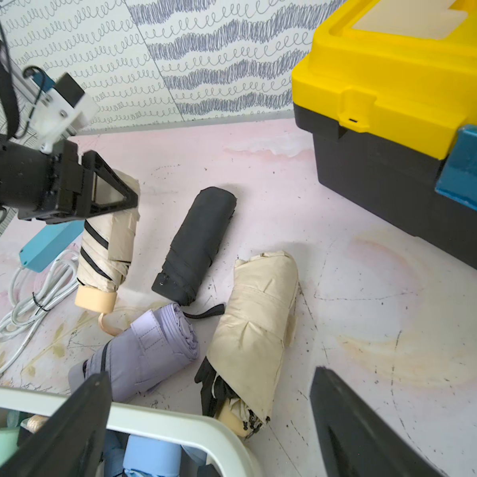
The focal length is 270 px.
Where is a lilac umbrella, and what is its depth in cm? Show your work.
Location: (147, 351)
Edge pixels: (117, 335), (151, 388)
Size in pixels = √((151 - 117)² + (388 - 335)²) = 63 px
True size ≈ 6.8 cm
Depth = focal length · true size / size in pixels = 270 · 6.8 / 63 = 29.1 cm
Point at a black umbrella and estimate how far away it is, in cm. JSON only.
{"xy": [197, 243], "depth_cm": 34.0}
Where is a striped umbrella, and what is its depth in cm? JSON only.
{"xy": [104, 251], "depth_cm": 31.1}
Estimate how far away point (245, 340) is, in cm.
24.3
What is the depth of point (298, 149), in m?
0.41
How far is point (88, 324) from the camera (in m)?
0.40
